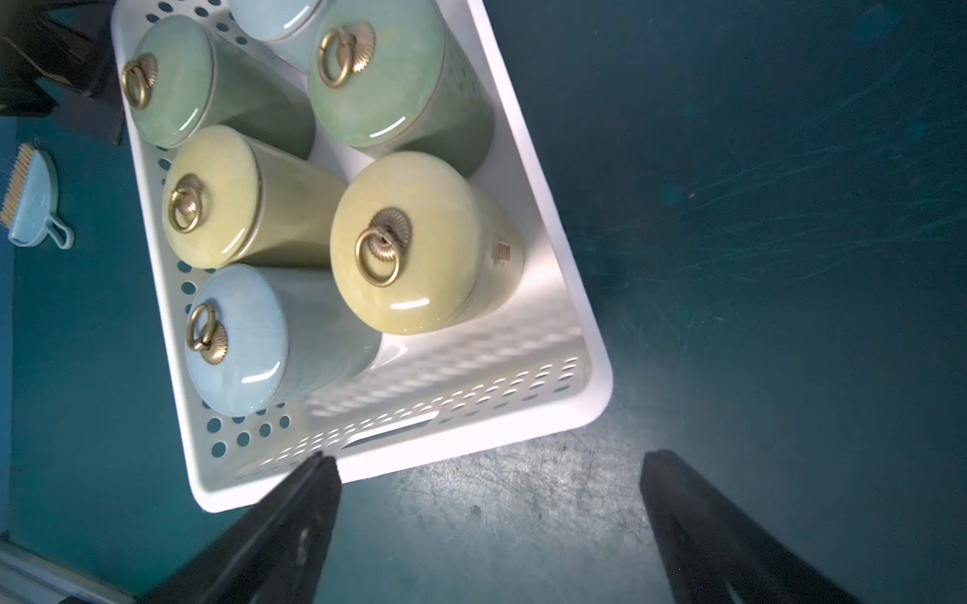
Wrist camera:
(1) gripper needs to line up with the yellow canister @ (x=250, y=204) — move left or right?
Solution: Left
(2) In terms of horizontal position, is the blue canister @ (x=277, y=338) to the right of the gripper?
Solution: No
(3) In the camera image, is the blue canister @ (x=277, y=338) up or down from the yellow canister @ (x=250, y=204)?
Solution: Down
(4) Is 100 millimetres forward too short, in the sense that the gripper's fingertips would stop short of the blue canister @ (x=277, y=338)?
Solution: No
